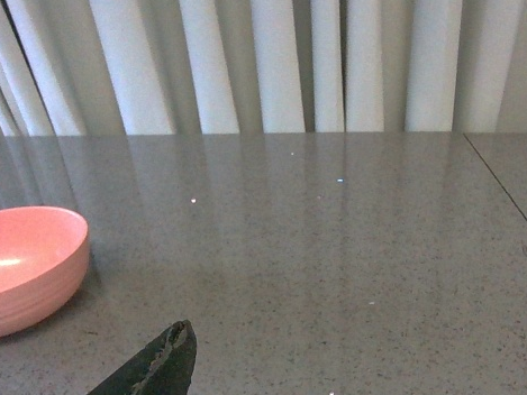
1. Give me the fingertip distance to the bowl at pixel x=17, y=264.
Around 389 millimeters to the bowl at pixel x=17, y=264.
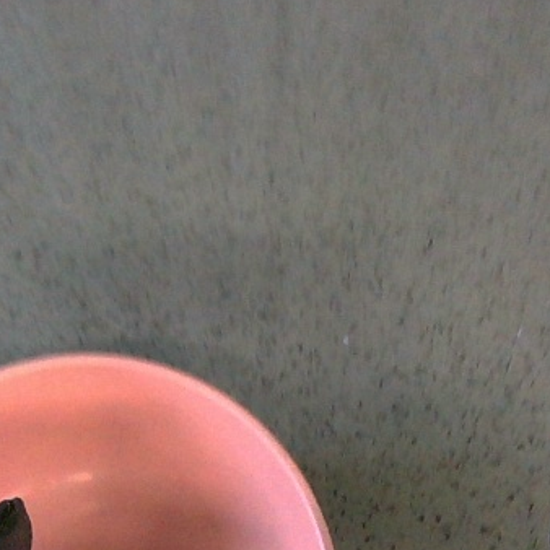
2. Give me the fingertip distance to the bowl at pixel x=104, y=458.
Around 111 millimeters to the bowl at pixel x=104, y=458.
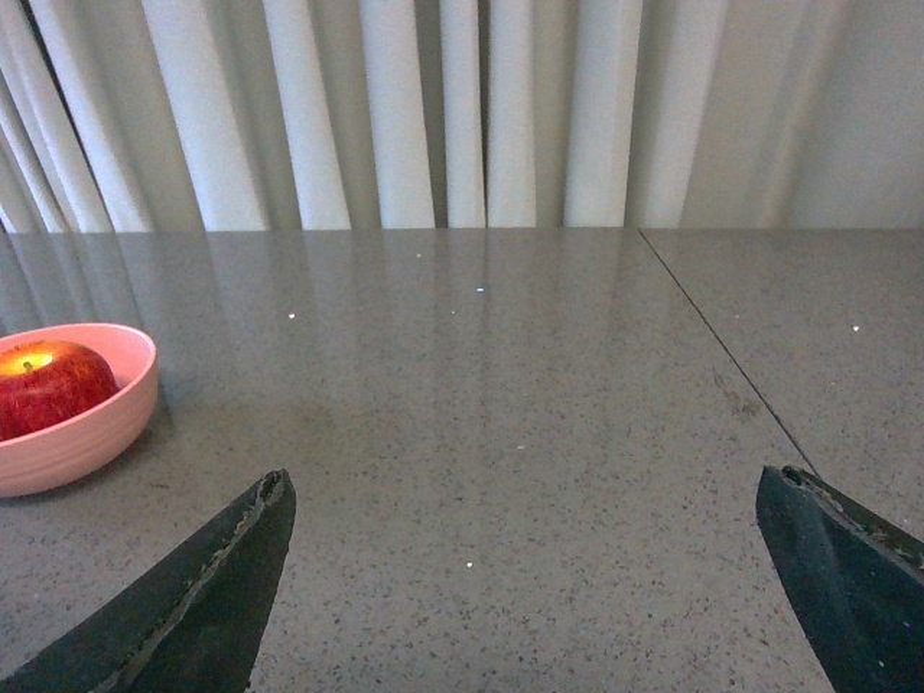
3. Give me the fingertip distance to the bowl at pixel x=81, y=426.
Around 266 millimeters to the bowl at pixel x=81, y=426.
